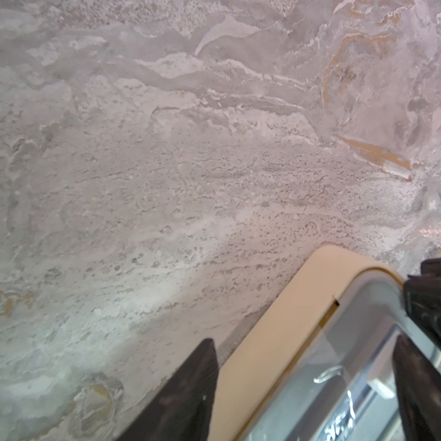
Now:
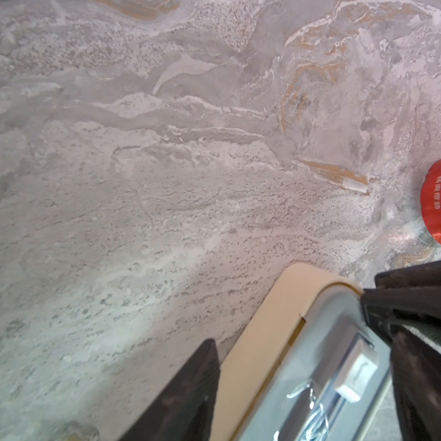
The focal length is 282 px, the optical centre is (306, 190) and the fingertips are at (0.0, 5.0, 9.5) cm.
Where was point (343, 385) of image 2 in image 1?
[375, 378]
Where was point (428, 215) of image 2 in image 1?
out of view
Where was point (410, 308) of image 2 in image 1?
out of view
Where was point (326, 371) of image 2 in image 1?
[358, 360]
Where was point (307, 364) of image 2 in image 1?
[338, 350]
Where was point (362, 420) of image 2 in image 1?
[392, 417]
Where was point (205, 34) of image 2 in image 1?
out of view
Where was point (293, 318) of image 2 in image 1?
[325, 300]
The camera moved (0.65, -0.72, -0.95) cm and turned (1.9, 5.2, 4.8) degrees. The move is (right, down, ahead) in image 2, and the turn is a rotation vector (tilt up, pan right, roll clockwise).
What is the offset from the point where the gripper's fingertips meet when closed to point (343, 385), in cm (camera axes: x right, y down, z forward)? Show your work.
Match in image 1: (375, 378)
Lens distortion: small
Without the rotation = (375, 378) rotated by (-1.9, -5.2, -4.8) degrees = (365, 382)
Shift in x = 365 − 343 = 22 px
Pixels from centre = 365 − 306 = 59 px
Depth = (focal length × move right − pixels from centre × move ahead) ÷ shift = (282 × 0.65 − 59 × (-0.95)) ÷ 22 = (183.3 − (-56.05)) ÷ 22 = 239.35 ÷ 22 = 10.9 cm
Right of the camera ≈ 1.4 cm
Down from the camera ≈ 7.1 cm
Offset = (right, down, depth) − fingertips = (1.4, 7.1, 10.9) − (0.0, 5.0, 9.5) = (1.4, 2.1, 1.4) cm
Would the fingertips close on that exact spot? no
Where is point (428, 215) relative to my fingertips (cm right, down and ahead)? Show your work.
Match in image 1: out of view, so can't triangulate
Estimated depth ≈ 19.6 cm
Right of the camera = (x − centre x) × depth ÷ focal length = (428 − 306) × 19.6 ÷ 282 = 8.5 cm
Down from the camera = (y − centre y) × depth ÷ focal length = (215 − 190) × 19.6 ÷ 282 = 1.7 cm
Offset = (right, down, depth) − fingertips = (8.5, 1.7, 19.6) − (0.0, 5.0, 9.5) = (8.5, -3.3, 10.1) cm
Would the fingertips close on that exact spot? no
